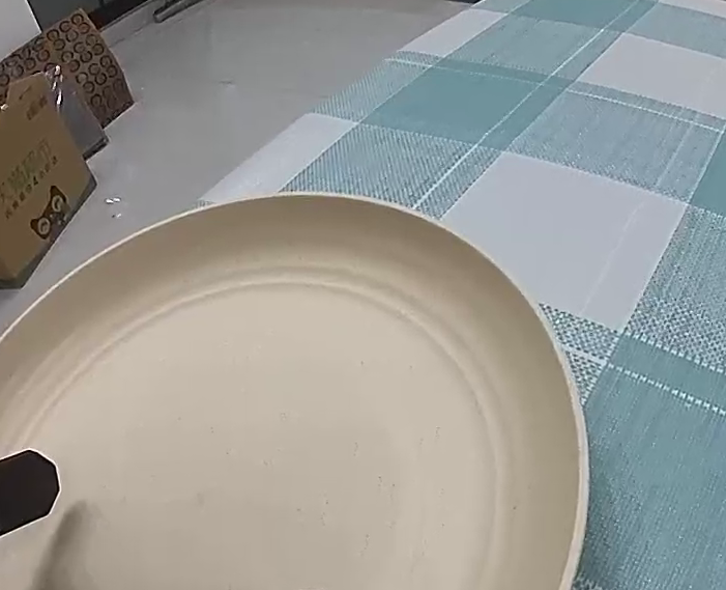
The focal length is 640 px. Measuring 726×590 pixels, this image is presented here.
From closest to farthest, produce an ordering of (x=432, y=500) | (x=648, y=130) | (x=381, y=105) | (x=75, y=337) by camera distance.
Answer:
(x=432, y=500) < (x=75, y=337) < (x=648, y=130) < (x=381, y=105)

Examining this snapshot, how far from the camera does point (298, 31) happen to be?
1.717m

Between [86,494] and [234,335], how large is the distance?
0.221ft

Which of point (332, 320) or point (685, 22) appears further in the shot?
point (685, 22)

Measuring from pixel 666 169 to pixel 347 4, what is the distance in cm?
179.7

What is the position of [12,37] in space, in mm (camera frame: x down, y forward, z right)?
(-709, 1357, -893)

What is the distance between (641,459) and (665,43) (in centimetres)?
27.2

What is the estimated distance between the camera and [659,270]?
19.0 cm

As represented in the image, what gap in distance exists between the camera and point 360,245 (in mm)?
196

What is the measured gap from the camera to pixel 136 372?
0.653 feet

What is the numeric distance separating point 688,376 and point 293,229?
0.421 feet

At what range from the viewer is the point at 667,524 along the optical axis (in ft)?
0.430

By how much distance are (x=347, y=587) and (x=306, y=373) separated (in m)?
0.065

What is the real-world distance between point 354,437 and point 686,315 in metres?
0.105

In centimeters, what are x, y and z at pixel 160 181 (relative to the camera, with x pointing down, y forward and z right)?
(-24.7, 125.8, -41.6)

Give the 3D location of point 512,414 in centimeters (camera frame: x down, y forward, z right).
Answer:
(2.8, 14.7, 3.6)

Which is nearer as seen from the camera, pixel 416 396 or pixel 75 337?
pixel 416 396

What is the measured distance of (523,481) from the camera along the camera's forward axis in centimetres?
13.5

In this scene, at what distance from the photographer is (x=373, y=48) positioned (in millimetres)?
1504

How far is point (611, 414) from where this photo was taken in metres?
0.156

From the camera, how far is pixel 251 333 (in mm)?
197

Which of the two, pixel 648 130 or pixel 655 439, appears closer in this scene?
pixel 655 439

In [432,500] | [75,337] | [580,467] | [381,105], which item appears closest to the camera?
[580,467]
